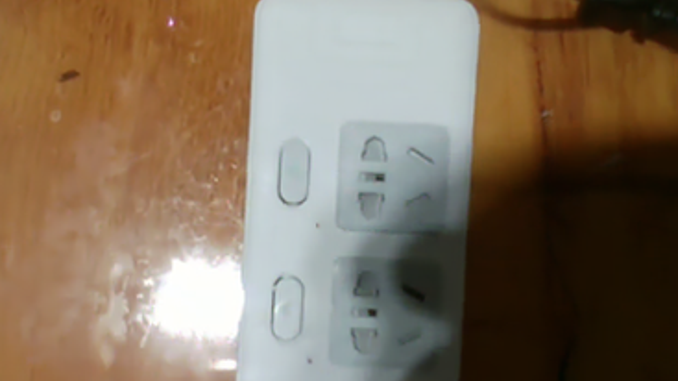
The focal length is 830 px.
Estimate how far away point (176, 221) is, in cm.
29.1
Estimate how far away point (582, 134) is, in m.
0.29
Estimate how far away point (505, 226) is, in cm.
28.9
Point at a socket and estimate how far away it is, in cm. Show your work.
Pixel: (392, 154)
Opposite edges: (394, 122), (394, 232)
Span in the image = 232 - 122 = 110 px
Actual span ~ 3.4 cm
Depth = focal length * actual span / span in the image = 830 * 3.4 / 110 = 25.7 cm
